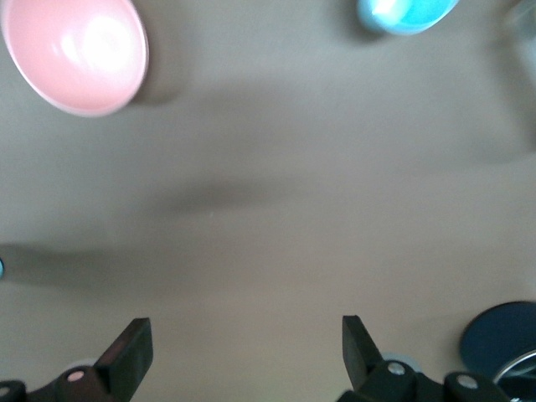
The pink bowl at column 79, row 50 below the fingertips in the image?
No.
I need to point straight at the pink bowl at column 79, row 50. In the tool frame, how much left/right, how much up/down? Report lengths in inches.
Left: 7.9 inches / up: 8.1 inches.
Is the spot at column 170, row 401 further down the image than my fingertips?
Yes.
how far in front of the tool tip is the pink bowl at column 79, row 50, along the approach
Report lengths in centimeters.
22.1 centimeters.
